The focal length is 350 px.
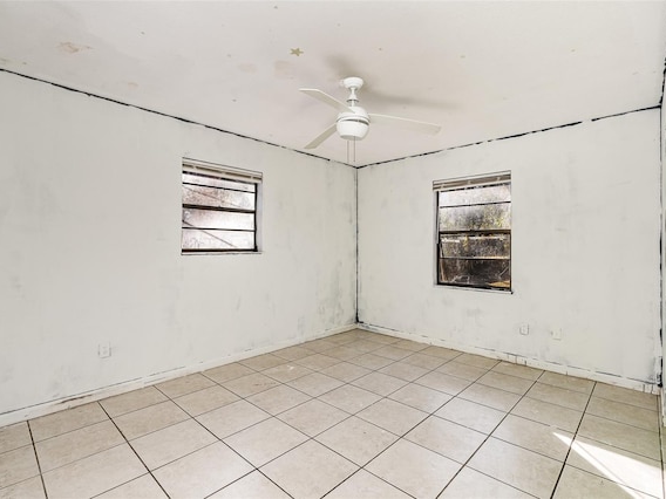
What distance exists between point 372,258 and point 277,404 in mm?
2877

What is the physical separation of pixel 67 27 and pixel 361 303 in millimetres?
4489

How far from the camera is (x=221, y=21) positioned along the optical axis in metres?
1.99

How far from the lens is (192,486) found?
1.90m

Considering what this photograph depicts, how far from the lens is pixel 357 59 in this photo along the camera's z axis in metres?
2.34

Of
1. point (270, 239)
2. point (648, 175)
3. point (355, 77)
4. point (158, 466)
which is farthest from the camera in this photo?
point (270, 239)

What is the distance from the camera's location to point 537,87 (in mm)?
2762

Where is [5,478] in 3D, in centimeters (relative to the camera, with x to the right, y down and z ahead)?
(-185, 129, 198)

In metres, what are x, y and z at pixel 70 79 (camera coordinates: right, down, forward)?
(-2.01, -1.31, 2.69)

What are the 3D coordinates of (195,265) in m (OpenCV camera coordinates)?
(-1.43, 0.16, 3.63)

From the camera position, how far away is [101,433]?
8.00 ft

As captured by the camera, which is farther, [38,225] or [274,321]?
[274,321]

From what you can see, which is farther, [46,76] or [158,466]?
[46,76]

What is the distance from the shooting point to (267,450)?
223 cm

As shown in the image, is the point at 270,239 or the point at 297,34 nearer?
the point at 297,34

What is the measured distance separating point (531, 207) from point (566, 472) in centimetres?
261

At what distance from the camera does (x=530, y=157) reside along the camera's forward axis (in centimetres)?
379

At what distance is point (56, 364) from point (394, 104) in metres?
3.51

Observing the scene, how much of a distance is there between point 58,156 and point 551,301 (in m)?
4.74

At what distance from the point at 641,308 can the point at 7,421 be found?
5260 millimetres

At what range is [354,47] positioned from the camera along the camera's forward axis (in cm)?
221

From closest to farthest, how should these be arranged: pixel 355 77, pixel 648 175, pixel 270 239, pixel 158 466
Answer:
1. pixel 158 466
2. pixel 355 77
3. pixel 648 175
4. pixel 270 239

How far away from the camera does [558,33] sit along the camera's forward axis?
2.07 meters
